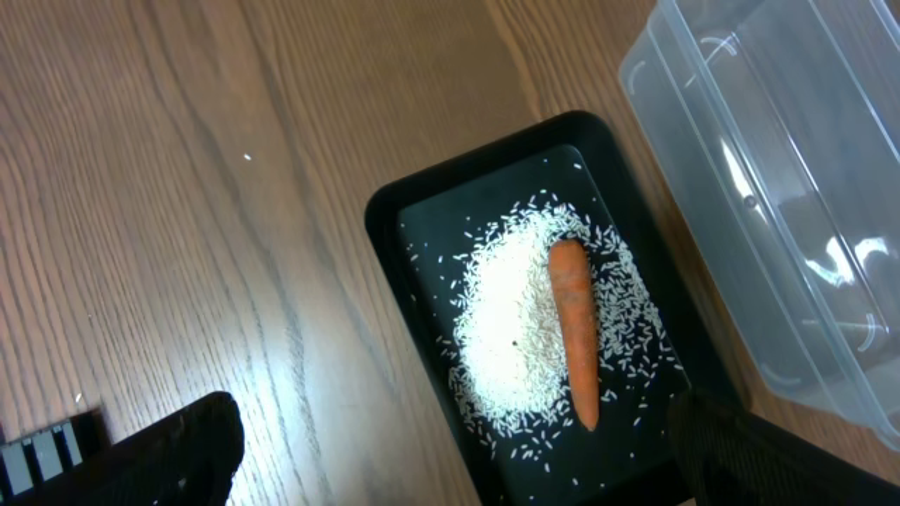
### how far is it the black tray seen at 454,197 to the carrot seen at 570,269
4.0 inches

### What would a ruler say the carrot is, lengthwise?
5.4 inches

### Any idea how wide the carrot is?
0.9 inches

